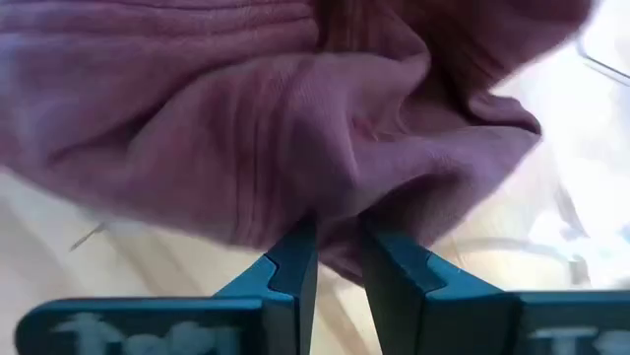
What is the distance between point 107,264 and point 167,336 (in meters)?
0.194

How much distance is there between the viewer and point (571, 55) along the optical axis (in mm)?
197

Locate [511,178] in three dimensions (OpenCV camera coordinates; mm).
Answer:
(133, 1, 214)

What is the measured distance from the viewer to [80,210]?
0.598ft

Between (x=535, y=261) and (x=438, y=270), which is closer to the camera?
(x=438, y=270)

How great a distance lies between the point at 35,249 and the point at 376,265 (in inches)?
8.04

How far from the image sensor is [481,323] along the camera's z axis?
4.4cm

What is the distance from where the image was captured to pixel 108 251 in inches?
7.51

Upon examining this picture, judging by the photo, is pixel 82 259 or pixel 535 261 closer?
pixel 82 259

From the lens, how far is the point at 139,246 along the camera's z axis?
7.56 inches

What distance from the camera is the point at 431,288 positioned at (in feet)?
0.201

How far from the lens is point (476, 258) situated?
227 mm

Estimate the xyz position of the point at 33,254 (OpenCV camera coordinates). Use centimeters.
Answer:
(-16.3, 4.5, 18.5)

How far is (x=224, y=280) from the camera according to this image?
0.674ft

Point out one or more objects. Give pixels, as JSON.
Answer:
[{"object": "maroon fabric cap", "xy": [295, 118]}]

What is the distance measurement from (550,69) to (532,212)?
0.095 meters

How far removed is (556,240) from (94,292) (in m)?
0.316

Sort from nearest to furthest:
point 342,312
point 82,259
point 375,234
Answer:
1. point 375,234
2. point 82,259
3. point 342,312
